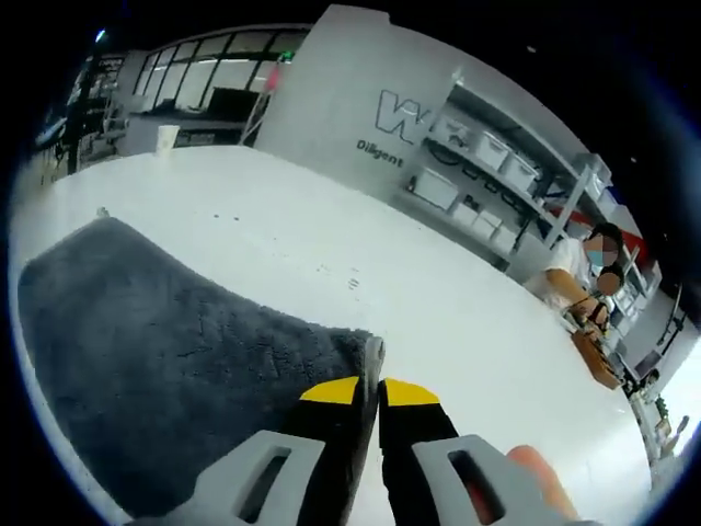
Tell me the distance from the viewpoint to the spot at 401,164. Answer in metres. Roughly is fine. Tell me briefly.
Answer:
Estimated at 2.2 m.
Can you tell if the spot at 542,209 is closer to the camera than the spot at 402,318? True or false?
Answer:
false
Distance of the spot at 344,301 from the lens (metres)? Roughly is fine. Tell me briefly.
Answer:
The spot at 344,301 sits about 0.3 m away.
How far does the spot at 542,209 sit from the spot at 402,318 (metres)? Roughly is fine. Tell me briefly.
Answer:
I get 2.1 m.
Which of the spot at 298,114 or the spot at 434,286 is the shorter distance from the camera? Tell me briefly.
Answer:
I'd say the spot at 434,286.
